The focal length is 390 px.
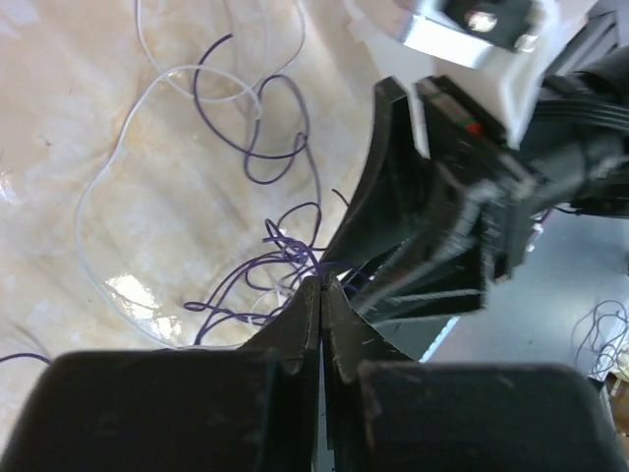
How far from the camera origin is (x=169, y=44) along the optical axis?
21.6 centimetres

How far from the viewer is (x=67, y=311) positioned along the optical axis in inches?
8.12

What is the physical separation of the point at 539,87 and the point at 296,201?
16.4cm

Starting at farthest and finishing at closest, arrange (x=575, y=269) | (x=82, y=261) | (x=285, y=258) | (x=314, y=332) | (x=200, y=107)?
(x=575, y=269), (x=285, y=258), (x=200, y=107), (x=82, y=261), (x=314, y=332)

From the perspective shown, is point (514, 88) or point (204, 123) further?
point (204, 123)

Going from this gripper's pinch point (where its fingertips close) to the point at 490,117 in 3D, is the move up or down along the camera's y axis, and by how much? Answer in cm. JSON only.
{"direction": "up", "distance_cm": 6.4}

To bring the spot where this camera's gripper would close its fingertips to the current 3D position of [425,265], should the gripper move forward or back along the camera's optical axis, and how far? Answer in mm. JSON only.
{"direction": "forward", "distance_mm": 20}

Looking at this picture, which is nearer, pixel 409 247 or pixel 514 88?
pixel 514 88

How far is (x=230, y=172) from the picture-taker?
24.8 cm

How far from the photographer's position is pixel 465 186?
0.139 meters

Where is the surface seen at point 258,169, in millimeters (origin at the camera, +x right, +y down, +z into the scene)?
(-41, -45, 260)

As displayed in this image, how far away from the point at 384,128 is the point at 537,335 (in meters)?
0.477

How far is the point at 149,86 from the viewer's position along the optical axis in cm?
21.4

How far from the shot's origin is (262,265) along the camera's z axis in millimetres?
272

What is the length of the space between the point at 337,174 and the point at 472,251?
5.82 inches

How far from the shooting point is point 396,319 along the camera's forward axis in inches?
8.36

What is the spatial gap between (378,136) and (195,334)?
0.170 meters

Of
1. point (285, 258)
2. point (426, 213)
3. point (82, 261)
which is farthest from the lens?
point (285, 258)

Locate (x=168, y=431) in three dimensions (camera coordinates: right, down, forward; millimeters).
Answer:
(-12, 15, 30)

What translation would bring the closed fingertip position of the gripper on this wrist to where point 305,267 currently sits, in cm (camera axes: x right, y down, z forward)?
(-1.2, 0.5, 14.4)

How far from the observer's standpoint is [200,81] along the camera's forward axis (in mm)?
229

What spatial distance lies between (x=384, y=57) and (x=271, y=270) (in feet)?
0.618

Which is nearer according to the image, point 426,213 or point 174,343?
point 426,213

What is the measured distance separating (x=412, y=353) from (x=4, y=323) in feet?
1.032

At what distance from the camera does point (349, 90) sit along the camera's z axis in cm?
29.3

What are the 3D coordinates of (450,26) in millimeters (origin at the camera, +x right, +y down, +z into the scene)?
(39, -63, 114)

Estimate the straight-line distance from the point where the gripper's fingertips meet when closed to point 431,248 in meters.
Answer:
0.051
